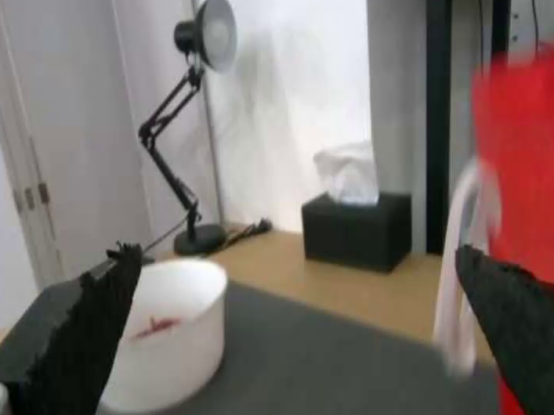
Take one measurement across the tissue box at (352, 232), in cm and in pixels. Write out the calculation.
True size ≈ 22.4 cm
Opposite edges: (304, 232), (410, 232)
Apparent size = 410 − 304 = 106 px
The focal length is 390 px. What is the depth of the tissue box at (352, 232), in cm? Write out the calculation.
Depth = focal length × true size ÷ apparent size = 390 × 22.4 ÷ 106 = 82.4 cm
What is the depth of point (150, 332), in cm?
63.8
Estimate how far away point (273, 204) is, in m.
1.092
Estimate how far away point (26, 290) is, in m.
1.073
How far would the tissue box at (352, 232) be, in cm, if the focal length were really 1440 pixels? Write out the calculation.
Depth = focal length × true size ÷ apparent size = 1440 × 22.4 ÷ 106 = 304.3 cm
